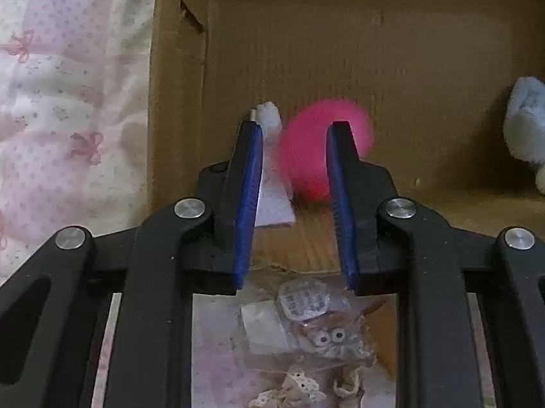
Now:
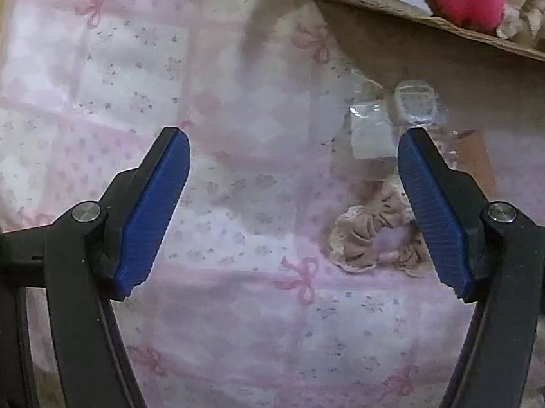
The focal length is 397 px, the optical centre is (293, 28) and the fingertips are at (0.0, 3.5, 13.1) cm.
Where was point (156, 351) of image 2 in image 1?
out of view
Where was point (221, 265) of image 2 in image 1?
out of view
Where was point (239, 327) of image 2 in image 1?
out of view
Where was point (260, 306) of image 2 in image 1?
out of view
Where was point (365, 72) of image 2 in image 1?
[247, 278]
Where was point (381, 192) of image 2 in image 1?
[283, 384]
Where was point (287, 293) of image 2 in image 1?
out of view
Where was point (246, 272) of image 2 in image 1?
out of view
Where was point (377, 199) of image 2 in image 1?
[280, 389]
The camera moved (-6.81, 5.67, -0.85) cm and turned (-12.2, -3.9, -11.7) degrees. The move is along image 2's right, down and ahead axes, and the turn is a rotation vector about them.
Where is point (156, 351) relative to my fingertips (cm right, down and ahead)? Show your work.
Match in image 1: out of view, so can't triangulate
Depth ≈ 13.6 cm
Right of the camera ≈ -6.7 cm
Down from the camera ≈ 15.7 cm
From the fingertips = (right, down, depth) - fingertips = (-6.7, 15.7, 13.6) - (0.0, 3.5, 13.1) = (-6.7, 12.2, 0.5) cm
Between the fingers? no
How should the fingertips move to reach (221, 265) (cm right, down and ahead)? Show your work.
Match in image 1: out of view, so can't triangulate
Depth ≈ 15.8 cm
Right of the camera ≈ -3.3 cm
Down from the camera ≈ 11.0 cm
From the fingertips = (right, down, depth) - fingertips = (-3.3, 11.0, 15.8) - (0.0, 3.5, 13.1) = (-3.3, 7.5, 2.7) cm
Between the fingers? no
